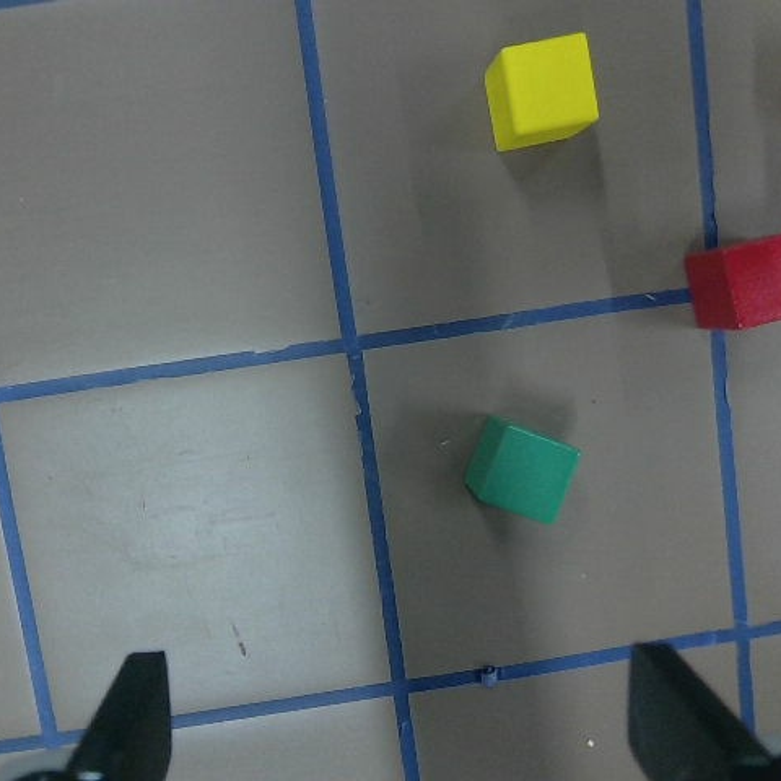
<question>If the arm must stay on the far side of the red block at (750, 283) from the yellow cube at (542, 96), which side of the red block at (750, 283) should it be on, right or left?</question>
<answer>right</answer>
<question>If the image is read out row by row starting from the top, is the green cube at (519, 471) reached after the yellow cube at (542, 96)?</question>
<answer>yes</answer>
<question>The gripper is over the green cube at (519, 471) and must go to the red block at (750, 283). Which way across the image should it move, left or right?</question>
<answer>right</answer>
